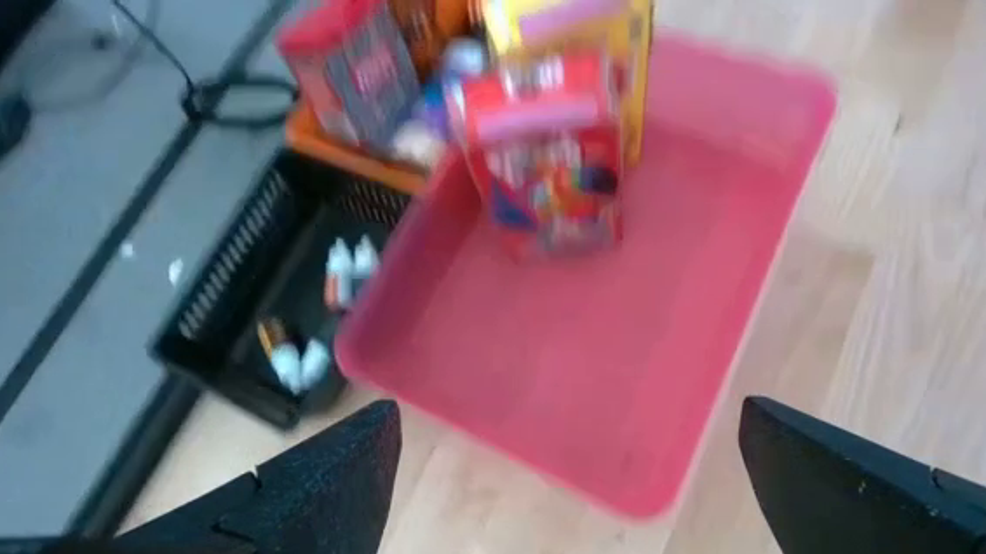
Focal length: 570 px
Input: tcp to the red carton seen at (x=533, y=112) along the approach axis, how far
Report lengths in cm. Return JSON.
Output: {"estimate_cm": 16}
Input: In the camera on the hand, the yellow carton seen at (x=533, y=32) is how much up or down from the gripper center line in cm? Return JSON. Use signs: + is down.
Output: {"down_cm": -9}
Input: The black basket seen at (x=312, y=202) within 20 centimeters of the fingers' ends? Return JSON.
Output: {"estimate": false}
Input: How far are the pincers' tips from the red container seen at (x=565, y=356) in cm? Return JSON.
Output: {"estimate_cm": 23}
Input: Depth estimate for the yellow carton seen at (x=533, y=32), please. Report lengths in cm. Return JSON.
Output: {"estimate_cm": 26}
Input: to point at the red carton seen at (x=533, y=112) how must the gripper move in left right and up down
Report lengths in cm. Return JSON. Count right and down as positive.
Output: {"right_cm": 0, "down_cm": -6}
